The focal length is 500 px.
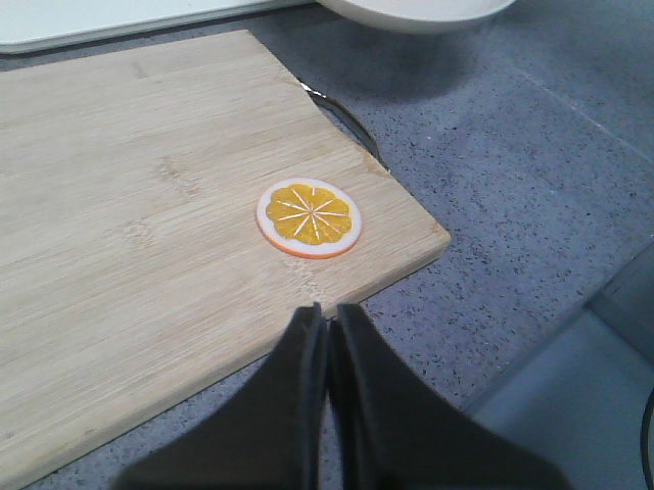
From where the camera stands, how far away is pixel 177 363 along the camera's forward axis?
21.4cm

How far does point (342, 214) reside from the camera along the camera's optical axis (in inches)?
11.01

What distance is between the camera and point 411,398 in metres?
0.078

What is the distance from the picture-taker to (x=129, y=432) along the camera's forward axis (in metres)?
0.206

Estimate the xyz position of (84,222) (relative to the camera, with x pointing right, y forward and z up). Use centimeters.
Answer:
(-12.2, 25.3, 0.0)

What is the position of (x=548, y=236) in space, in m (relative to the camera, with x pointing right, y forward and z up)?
(0.142, 0.324, -0.009)

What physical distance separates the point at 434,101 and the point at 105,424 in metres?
0.320

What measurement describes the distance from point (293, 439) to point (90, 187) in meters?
0.239

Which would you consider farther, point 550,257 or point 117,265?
point 550,257

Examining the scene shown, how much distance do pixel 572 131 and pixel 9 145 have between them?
39.5 cm

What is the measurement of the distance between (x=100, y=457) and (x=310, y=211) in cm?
14.9

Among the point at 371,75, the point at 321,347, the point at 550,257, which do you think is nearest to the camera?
the point at 321,347

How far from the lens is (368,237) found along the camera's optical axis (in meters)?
0.277

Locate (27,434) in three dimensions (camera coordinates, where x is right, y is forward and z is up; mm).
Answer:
(-112, 187, -79)

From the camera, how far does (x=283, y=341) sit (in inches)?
4.09

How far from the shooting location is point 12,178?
26.3 cm

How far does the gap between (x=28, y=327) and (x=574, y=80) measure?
46.2 cm

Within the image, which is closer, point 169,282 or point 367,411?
point 367,411

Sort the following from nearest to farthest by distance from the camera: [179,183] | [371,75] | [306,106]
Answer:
[179,183], [306,106], [371,75]

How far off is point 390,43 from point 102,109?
0.844 feet

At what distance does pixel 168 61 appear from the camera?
1.156ft

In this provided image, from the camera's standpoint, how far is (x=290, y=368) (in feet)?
0.299

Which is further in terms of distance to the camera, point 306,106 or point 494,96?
point 494,96
